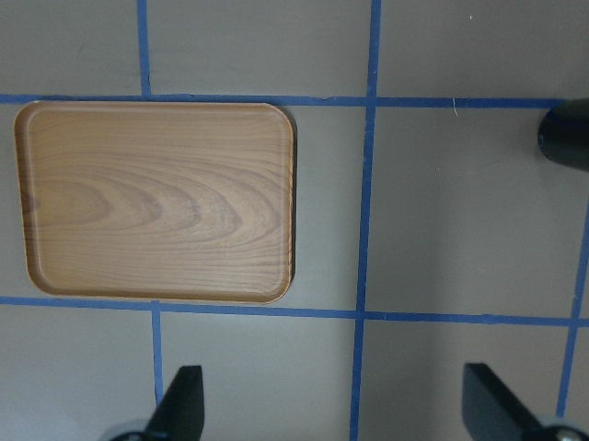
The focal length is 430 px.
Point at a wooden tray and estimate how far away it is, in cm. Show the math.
Pixel: (152, 199)
Endpoints: (21, 199), (292, 203)
Size in the image = √((292 - 21)² + (203 - 199)²) = 271 px
True size ≈ 31.1 cm
Distance = focal length · true size / size in the image = 430 · 31.1 / 271 = 49.3 cm
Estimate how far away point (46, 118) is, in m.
0.471
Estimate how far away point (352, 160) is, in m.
0.463
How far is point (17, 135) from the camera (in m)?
0.471
